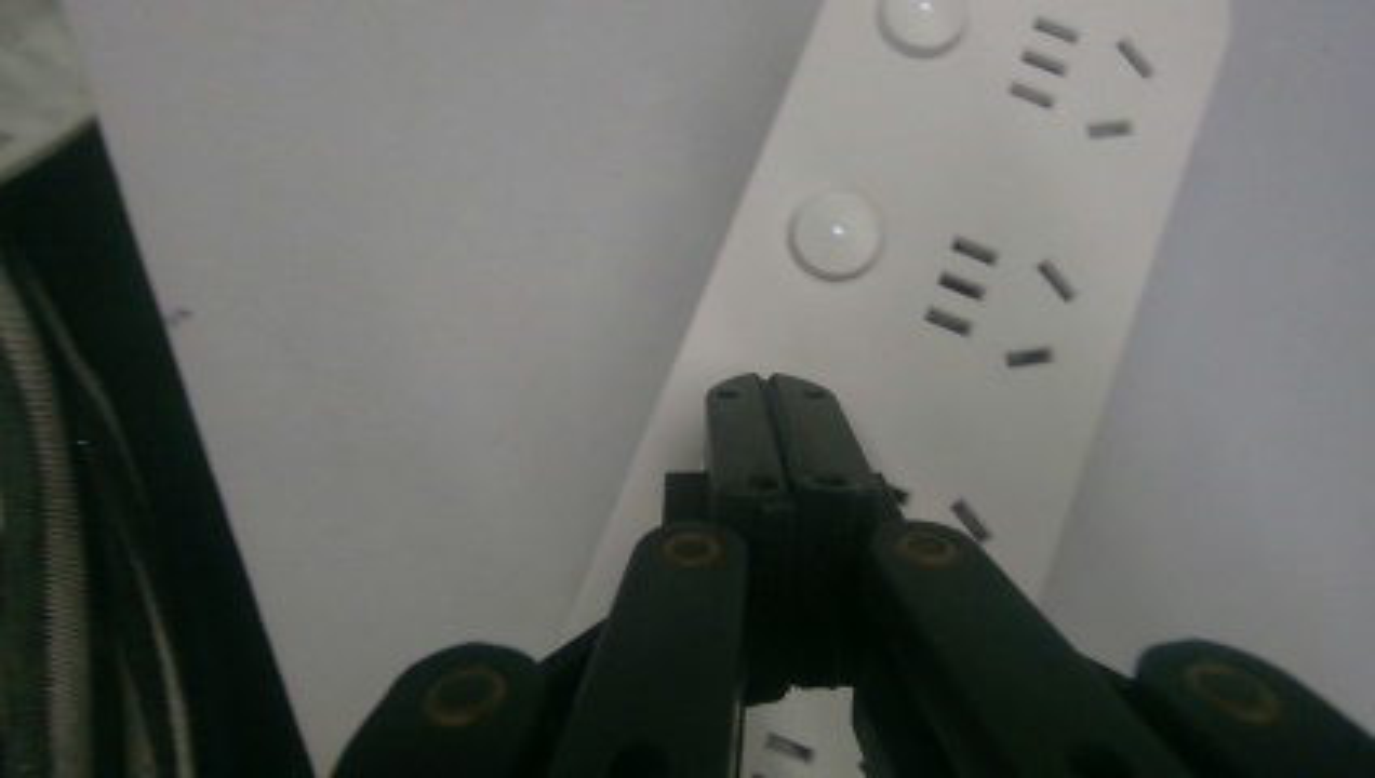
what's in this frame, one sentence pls A closed dark gripper is over a white power strip with round buttons and slotted sockets, lying on a pale surface.
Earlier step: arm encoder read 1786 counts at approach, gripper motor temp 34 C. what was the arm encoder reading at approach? The arm encoder read 1786 counts at approach.
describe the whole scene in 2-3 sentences A white power strip runs diagonally across a plain light grey surface, with round white buttons beside its sockets. A dark two-finger gripper, fingers closed, reaches in from the bottom and covers part of the strip. Along the left edge there's a dark area with a ribbed cord-like strand and some thinner strands.
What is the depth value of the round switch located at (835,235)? About 11 cm.
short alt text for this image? Black gripper above a white power strip
